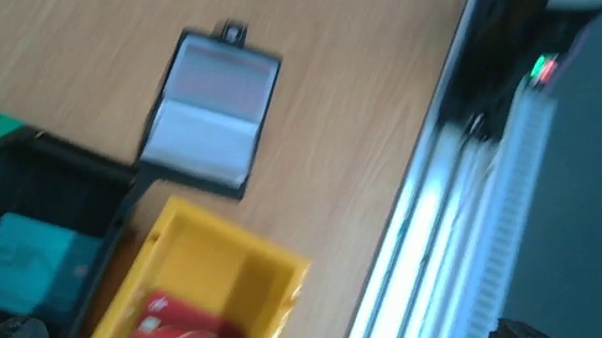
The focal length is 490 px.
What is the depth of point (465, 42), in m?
0.53
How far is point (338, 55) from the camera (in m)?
0.51
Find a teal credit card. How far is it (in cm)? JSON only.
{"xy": [33, 266], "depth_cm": 39.3}
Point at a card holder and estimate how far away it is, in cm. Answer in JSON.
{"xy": [208, 109], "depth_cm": 45.9}
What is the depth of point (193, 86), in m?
0.46
